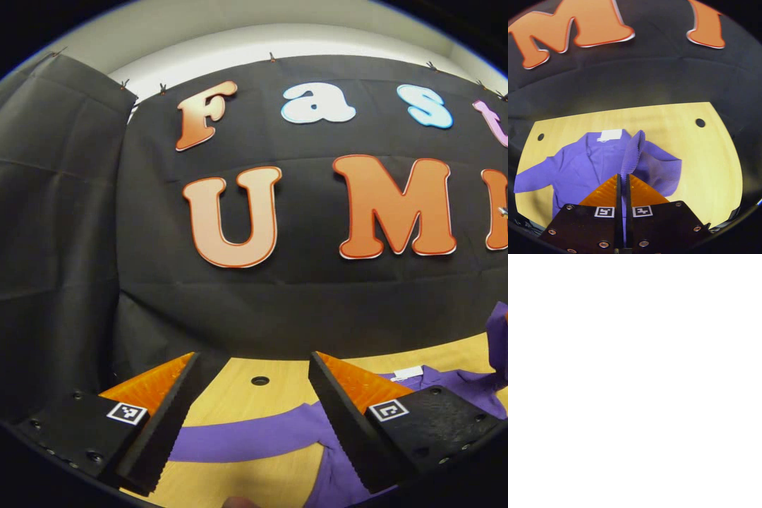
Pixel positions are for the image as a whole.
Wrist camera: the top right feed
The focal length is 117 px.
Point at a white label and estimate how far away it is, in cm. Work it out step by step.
Pixel: (610, 134)
Edges: (600, 137), (622, 132)
Apparent span = sqrt((622 - 600)^2 + (137 - 132)^2) = 23 px
Actual span ≈ 10.0 cm
Depth = focal length * actual span / apparent span = 117 * 10.0 / 23 = 50.9 cm
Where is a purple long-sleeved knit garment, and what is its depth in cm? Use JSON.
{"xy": [589, 166], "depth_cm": 42.0}
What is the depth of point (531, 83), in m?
0.339
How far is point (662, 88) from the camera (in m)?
0.430
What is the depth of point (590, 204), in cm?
7.5
